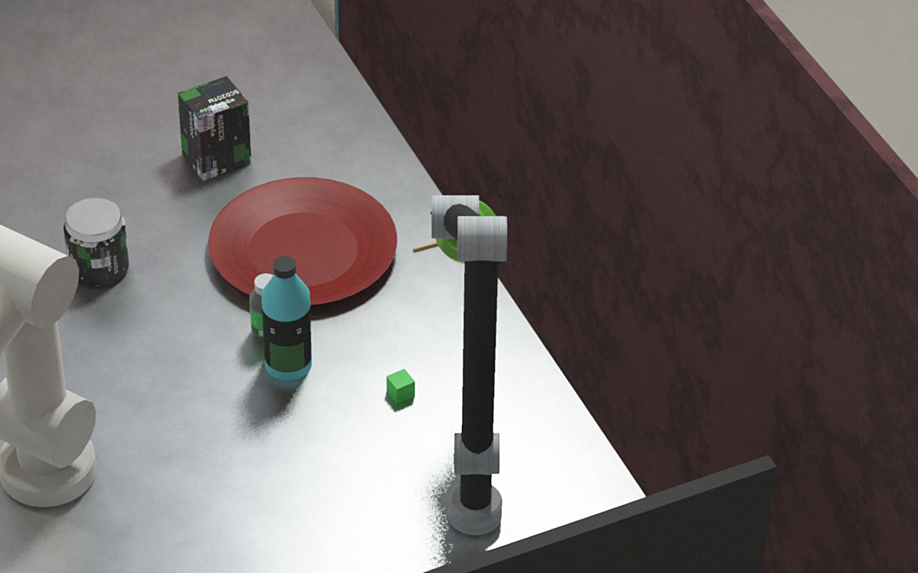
If I'm looking through this camera, how far away is pixel <186, 261>, in metres? Answer: 3.83
Camera-to-box located at <214, 127> range, in metres? Answer: 3.90
Assess if the jar located at <97, 241> is at a larger distance from the camera than pixel <508, 205>. (Y/N) Answer: N
Verify: the plate located at <308, 230> has smaller depth from the camera than pixel <898, 33>. (Y/N) Answer: Y
which is nearer, pixel <860, 24> or pixel <266, 238> Answer: pixel <266, 238>
Range to the block located at <400, 386>, in metres? Answer: 3.62
Can you tell how far pixel <286, 323> is from the camera, in metres? Answer: 3.59
Quick check: how far is the jar located at <97, 241> from the plate located at <308, 230>, in metres? Answer: 0.32
